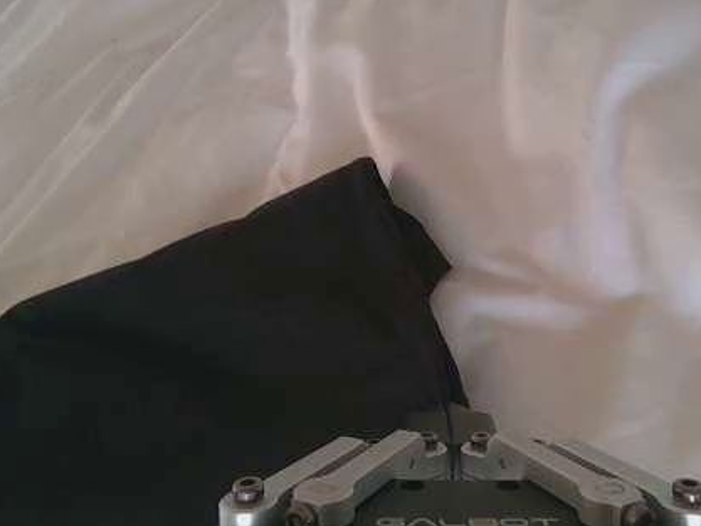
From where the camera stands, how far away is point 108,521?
0.266m

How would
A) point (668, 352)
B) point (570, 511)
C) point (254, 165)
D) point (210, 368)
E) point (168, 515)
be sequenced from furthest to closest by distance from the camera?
point (254, 165)
point (210, 368)
point (168, 515)
point (668, 352)
point (570, 511)

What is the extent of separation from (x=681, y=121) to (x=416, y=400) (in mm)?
172

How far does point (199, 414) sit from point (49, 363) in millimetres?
88

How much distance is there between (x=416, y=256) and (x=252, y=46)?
252mm

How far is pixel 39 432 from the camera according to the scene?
302 mm

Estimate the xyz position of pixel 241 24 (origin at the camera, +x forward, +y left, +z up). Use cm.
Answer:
(50.4, 8.1, 17.8)

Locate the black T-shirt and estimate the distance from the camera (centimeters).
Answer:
[168,420], 28.6 centimeters

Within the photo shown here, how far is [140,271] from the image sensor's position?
0.335 metres

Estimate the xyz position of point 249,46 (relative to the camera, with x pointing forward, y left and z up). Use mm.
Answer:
(479, 71, 154)

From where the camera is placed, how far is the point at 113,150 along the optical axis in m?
0.459

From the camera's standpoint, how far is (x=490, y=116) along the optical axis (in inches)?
13.27

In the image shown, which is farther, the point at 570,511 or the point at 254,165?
the point at 254,165

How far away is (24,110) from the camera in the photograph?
1.756 ft

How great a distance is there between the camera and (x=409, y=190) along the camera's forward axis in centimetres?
33.3

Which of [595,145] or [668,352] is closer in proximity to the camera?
[668,352]

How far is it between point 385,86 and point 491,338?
0.181 m

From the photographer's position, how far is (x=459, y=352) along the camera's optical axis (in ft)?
0.883
